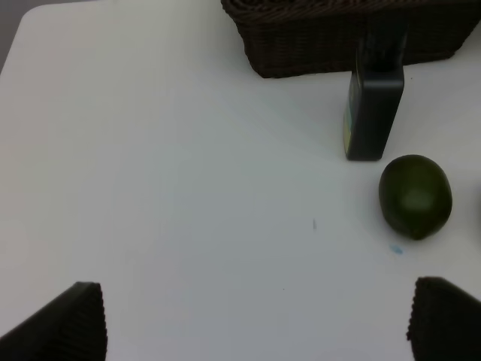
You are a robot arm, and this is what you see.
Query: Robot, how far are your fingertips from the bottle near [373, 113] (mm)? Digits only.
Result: 299
